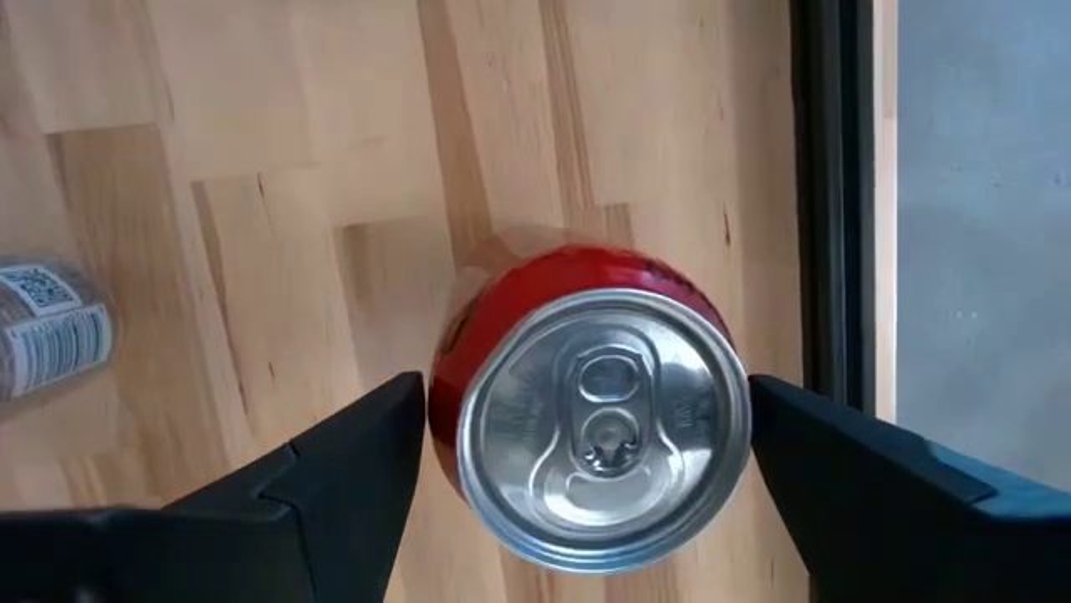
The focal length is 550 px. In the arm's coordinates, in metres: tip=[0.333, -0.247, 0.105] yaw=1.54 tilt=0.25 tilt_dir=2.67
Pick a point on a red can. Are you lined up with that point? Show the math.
Red can: pixel (596, 426)
Where the gripper would land: (597, 395)
Offset right in the picture ≈ -0.003 m
Offset up in the picture ≈ -0.001 m
Picture right, in the arm's axes = (cos(yaw), sin(yaw)) = (cos(1.54), sin(1.54)) = (0.031, 1.000)
Picture up, in the arm's axes = (-sin(yaw), cos(yaw)) = (-1.000, 0.031)
Move = offset right * picture right + offset up * picture up = -0.003 * (0.031, 1.000) + (-0.001) * (-1.000, 0.031) = (0.001, -0.003) m
Target = tip + move = (0.333, -0.247) + (0.001, -0.003) = (0.334, -0.250) m
Length of the move = sqrt(0.001^2 + (-0.003)^2) = 0.003 m
Lined up (within 0.02 m)? 0.003 < 0.02, so yes
